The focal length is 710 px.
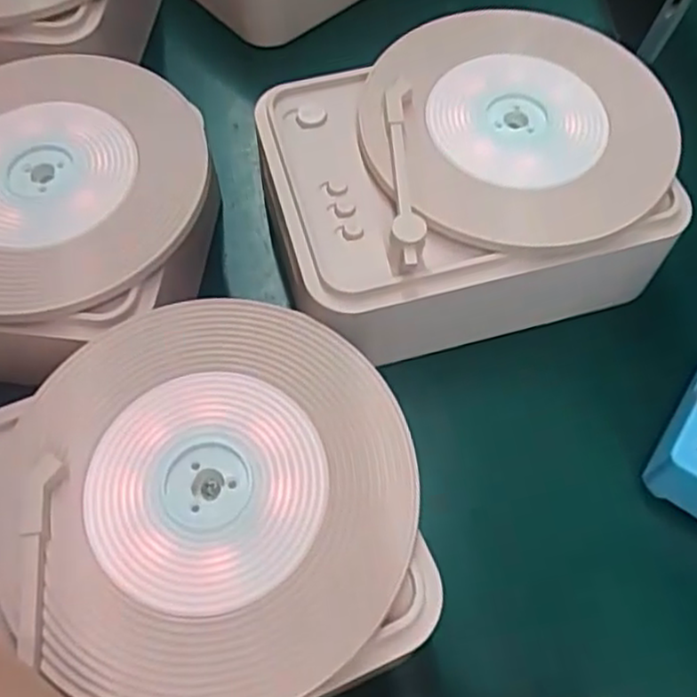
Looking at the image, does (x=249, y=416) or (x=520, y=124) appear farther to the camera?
(x=520, y=124)

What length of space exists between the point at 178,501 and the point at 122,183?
10.0 centimetres

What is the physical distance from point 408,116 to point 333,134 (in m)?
0.026

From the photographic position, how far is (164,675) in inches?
6.15

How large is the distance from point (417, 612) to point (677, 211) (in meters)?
0.145

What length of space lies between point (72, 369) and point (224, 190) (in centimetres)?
11.2

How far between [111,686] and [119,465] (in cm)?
4.9

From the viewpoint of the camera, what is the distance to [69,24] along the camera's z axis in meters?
0.254

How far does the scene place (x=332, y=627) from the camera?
0.524 feet

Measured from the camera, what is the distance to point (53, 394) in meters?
0.187

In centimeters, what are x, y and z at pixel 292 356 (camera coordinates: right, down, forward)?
(-1.5, 0.2, 18.8)

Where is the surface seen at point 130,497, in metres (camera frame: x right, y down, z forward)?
(-0.053, 0.036, 0.173)

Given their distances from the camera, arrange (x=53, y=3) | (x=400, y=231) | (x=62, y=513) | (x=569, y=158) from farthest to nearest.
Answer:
(x=53, y=3) > (x=569, y=158) > (x=400, y=231) > (x=62, y=513)

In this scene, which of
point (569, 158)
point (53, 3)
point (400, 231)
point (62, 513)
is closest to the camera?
point (62, 513)

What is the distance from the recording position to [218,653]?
15.8 centimetres

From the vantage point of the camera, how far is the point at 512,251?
0.685 feet

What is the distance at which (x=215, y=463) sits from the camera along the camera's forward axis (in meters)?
0.178

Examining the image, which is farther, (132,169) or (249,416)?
(132,169)

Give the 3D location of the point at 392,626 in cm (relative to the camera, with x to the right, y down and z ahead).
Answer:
(1.0, 6.3, 16.6)

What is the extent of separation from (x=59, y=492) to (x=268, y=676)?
6.6cm

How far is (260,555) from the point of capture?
168mm

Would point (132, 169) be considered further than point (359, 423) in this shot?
Yes

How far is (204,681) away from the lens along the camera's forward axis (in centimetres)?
15.6
